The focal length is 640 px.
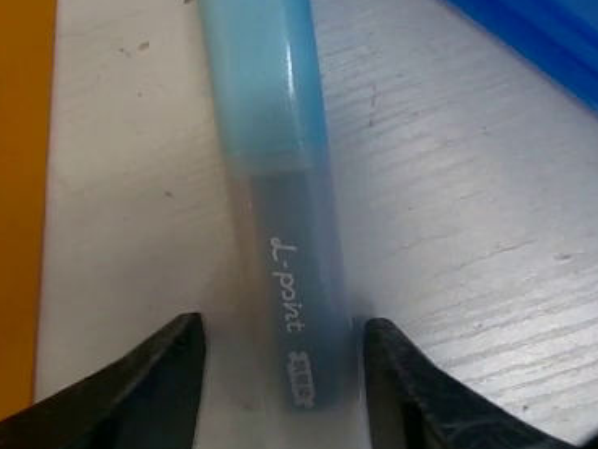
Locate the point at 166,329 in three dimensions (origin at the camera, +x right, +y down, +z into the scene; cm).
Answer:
(-2.8, 2.2, 13.3)

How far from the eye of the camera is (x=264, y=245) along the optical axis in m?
0.137

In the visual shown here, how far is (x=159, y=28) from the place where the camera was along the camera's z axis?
149mm

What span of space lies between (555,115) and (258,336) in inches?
3.33

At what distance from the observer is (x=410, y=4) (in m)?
0.146

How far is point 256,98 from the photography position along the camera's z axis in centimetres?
13.1

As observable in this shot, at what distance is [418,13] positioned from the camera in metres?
0.146

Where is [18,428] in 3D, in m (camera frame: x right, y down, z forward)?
(-0.036, 0.026, 0.080)

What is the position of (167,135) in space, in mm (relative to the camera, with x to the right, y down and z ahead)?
(-31, -21, 151)

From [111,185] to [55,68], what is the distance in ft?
0.098

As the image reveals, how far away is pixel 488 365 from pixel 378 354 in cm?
4.3

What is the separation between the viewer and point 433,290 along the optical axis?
151 mm

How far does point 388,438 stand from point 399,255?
54mm

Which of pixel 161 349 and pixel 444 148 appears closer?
pixel 161 349

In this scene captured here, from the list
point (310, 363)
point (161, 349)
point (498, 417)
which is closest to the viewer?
point (498, 417)

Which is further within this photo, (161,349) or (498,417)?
(161,349)

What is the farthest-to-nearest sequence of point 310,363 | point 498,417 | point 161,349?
point 310,363, point 161,349, point 498,417

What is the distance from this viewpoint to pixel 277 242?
0.137 meters

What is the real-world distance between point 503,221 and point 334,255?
0.135ft

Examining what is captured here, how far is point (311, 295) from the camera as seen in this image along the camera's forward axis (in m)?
0.139

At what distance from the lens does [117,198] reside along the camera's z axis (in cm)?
15.3

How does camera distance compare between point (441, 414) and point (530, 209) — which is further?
point (530, 209)

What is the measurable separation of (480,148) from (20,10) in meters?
0.109
